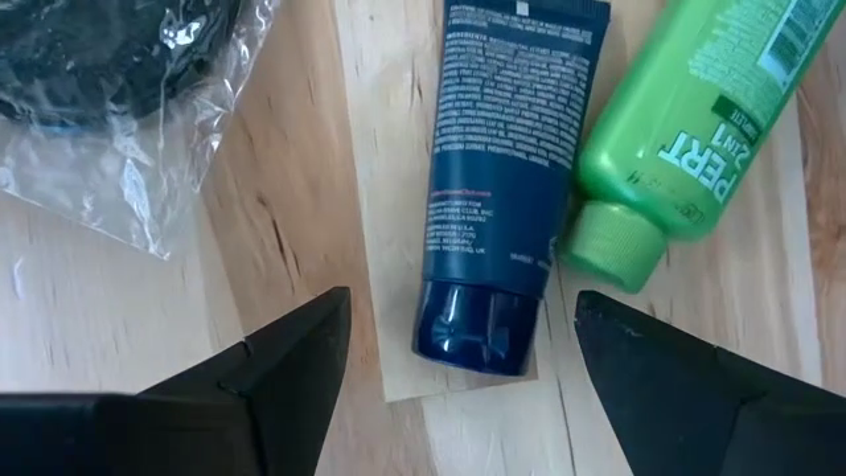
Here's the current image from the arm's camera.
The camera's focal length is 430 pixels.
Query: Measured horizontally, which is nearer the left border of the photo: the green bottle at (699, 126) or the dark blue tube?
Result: the dark blue tube
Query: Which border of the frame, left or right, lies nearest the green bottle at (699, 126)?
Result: right
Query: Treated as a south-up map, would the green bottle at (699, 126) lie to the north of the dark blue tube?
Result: no
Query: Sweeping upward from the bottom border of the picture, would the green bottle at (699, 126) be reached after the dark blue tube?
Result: yes
